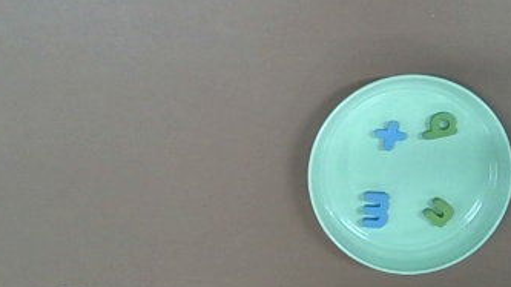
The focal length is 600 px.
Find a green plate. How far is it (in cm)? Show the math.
Position in the image: (410, 158)
Endpoints: (411, 75), (411, 273)
Size in pixels = 273 - 75 = 198 px
True size ≈ 19.8 cm
Distance from the camera = focal length × true size / size in pixels = 600 × 19.8 / 198 = 60.0 cm
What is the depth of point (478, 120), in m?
0.583
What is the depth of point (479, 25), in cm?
58.8
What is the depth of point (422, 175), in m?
0.602
